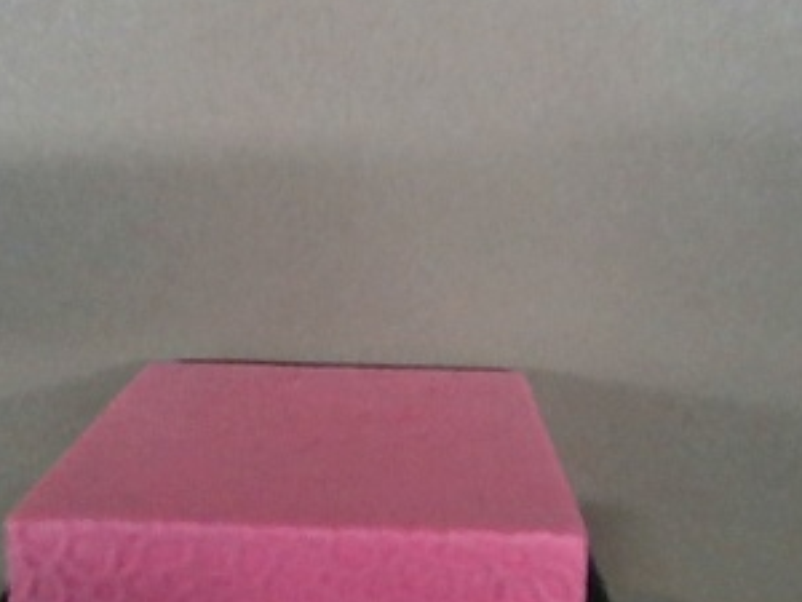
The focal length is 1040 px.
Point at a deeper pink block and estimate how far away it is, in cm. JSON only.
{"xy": [319, 557], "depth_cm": 10.4}
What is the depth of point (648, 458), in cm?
16.6
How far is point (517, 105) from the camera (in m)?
0.160
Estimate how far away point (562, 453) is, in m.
0.166
